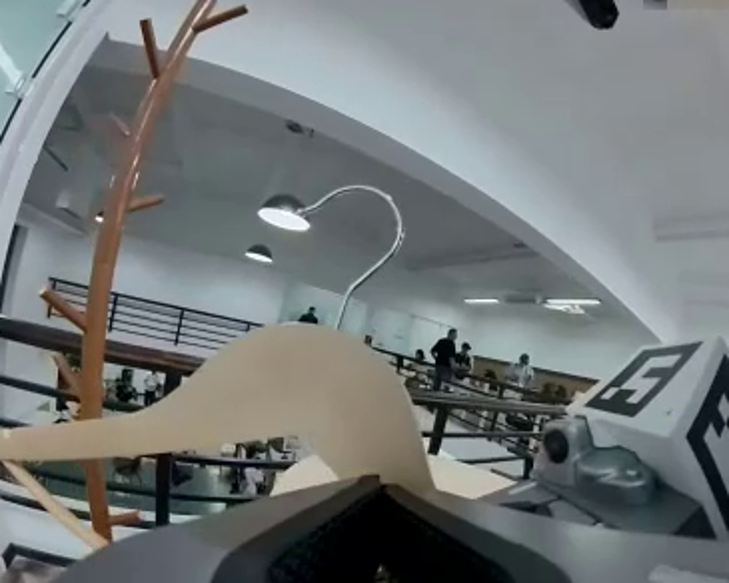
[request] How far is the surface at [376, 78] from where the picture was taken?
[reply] It's roughly 145.9 cm from the lens.
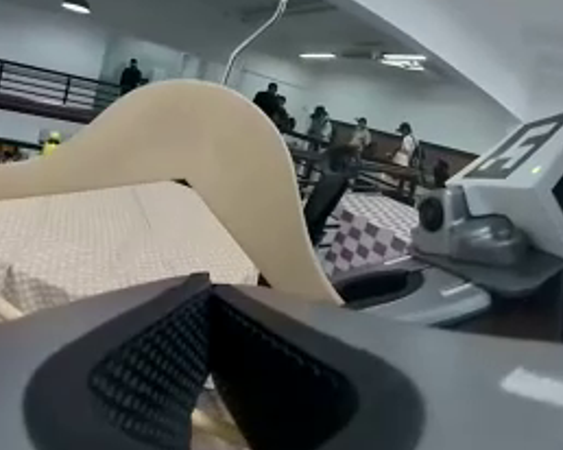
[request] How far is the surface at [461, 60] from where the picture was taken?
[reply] It's roughly 341.1 cm from the lens.
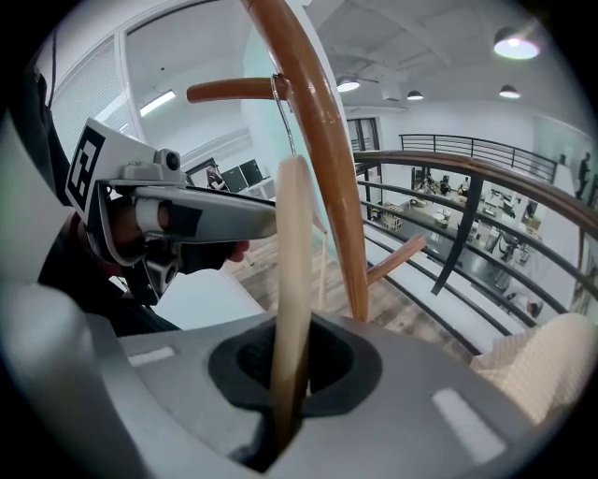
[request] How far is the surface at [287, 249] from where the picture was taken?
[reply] It's roughly 7.8 cm from the lens.
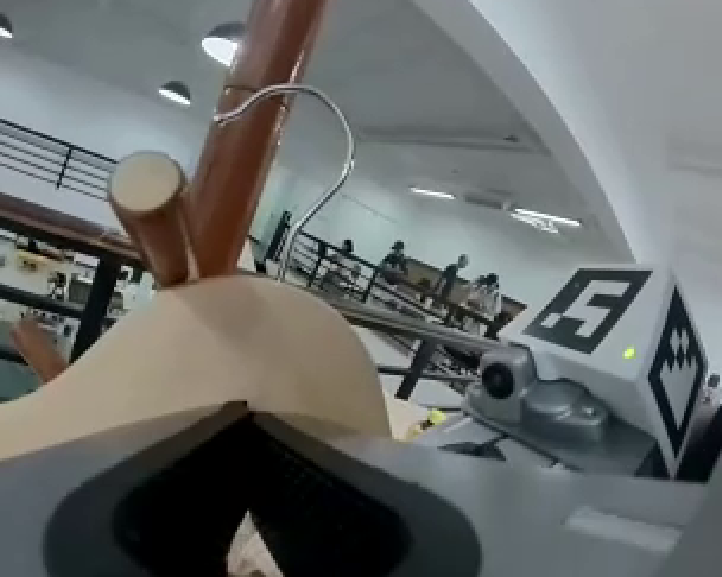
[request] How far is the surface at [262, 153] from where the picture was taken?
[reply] It's roughly 12.6 cm from the lens.
